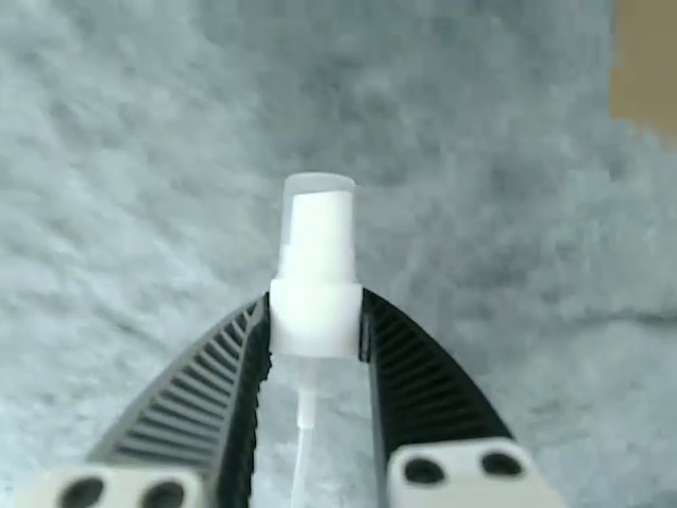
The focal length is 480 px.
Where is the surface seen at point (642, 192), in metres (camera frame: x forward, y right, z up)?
(0.143, 0.091, 0.020)

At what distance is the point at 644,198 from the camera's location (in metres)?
0.144

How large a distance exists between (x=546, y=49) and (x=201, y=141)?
0.093 metres

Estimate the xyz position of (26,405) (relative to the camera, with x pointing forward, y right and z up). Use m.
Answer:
(0.190, -0.124, -0.059)

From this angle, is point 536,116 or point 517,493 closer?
point 517,493

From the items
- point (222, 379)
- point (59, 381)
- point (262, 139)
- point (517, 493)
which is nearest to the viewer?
point (517, 493)

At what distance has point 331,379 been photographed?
7.21 inches

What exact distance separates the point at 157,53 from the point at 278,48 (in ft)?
0.100

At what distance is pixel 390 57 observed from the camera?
12.1cm

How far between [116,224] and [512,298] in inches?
5.16

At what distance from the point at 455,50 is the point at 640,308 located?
11.4cm

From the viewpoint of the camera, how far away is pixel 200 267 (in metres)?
0.154

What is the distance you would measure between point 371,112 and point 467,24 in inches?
1.21

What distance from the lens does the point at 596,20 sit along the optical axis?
0.379 ft

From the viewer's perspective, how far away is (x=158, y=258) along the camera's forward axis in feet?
0.499

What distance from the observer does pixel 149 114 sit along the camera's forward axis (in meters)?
0.128

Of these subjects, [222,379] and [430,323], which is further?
[430,323]

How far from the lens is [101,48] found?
11.9 cm

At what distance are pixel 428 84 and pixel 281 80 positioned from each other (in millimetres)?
38

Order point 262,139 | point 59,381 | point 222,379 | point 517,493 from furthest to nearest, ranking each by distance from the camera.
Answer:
point 59,381, point 262,139, point 222,379, point 517,493

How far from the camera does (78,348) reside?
0.175 m

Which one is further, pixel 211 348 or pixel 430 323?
pixel 430 323

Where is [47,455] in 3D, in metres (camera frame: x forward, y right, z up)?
(0.207, -0.125, -0.086)
